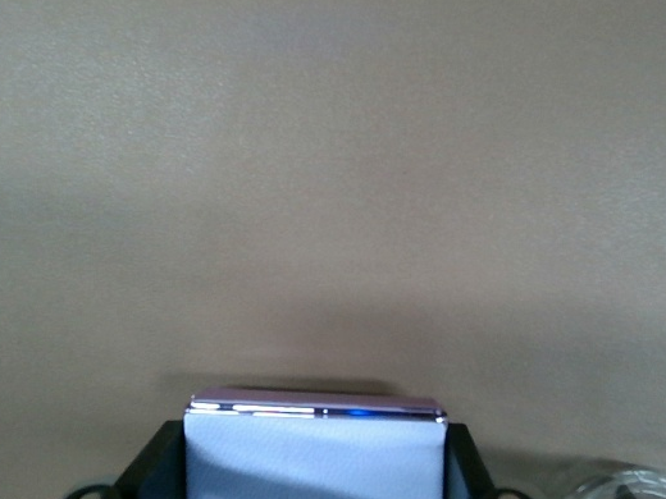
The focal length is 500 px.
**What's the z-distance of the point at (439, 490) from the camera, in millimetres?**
~137 millimetres

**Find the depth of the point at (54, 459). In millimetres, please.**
~171 millimetres

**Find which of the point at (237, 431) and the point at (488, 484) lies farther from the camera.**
the point at (237, 431)

